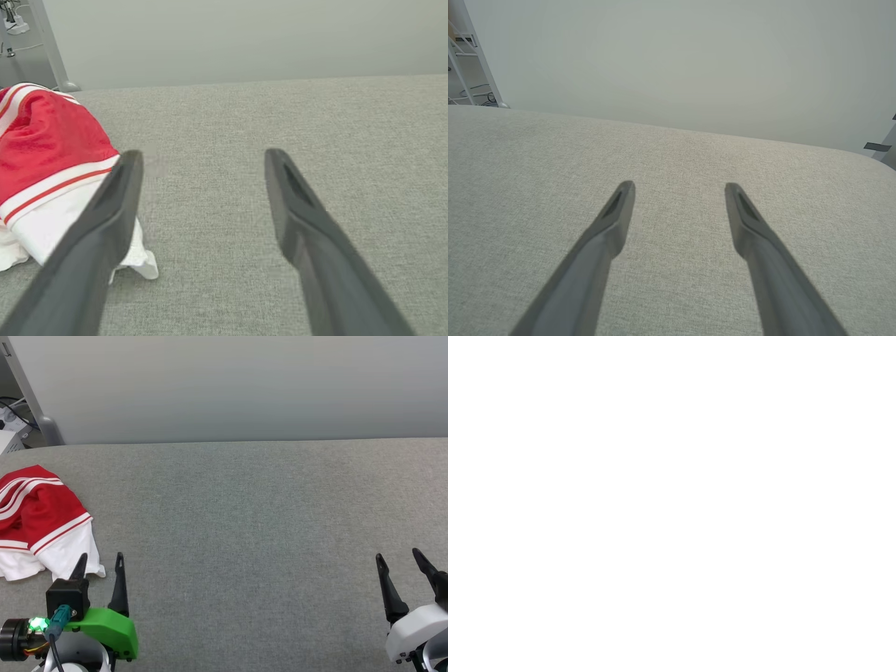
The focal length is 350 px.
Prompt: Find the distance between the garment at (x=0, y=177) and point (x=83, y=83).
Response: around 53.2 cm

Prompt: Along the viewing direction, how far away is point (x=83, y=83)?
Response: around 71.2 cm

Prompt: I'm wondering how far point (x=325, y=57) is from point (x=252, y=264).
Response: around 53.3 cm

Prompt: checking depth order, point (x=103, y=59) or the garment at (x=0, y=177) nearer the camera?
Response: the garment at (x=0, y=177)

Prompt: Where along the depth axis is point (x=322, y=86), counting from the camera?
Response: around 44.6 cm

